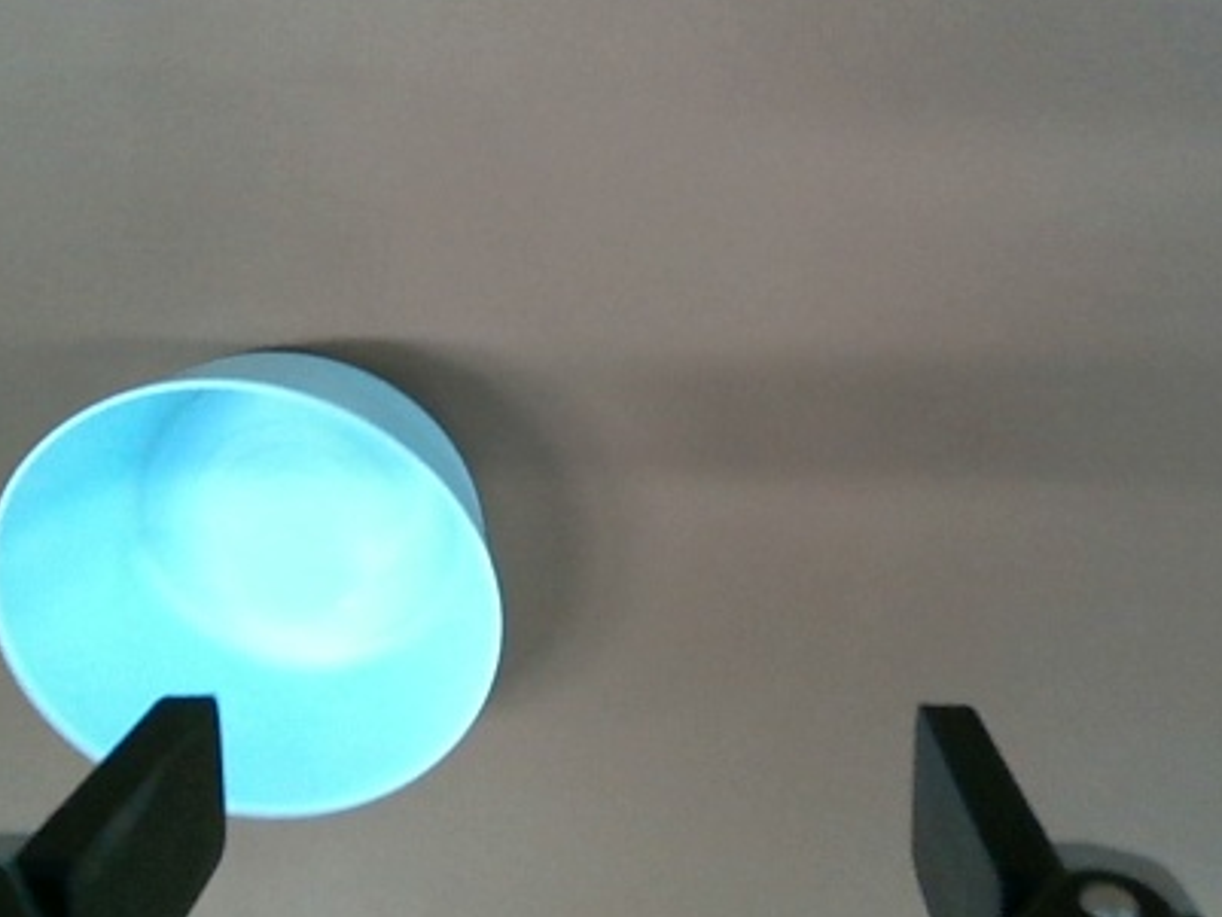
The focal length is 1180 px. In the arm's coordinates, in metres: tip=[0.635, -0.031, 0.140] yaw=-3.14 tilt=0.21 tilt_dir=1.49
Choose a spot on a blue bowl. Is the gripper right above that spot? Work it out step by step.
Blue bowl: pixel (239, 586)
Where the gripper would land: (617, 359)
Error right in the picture ≈ -0.104 m
Error up in the picture ≈ -0.065 m
Picture right, in the arm's axes = (cos(yaw), sin(yaw)) = (cos(-3.14), sin(-3.14)) = (-1.000, -0.002)
Picture up, in the arm's axes = (-sin(yaw), cos(yaw)) = (0.002, -1.000)
Move = error right × picture right + error up × picture up = -0.104 × (-1.000, -0.002) + (-0.065) × (0.002, -1.000) = (0.104, 0.065) m
Target = tip + move = (0.635, -0.031) + (0.104, 0.065) = (0.739, 0.034) m
Distance to move = √(0.104² + 0.065²) = 0.123 m
Lined up (within 0.02 m)? 0.123 ≥ 0.02, so no
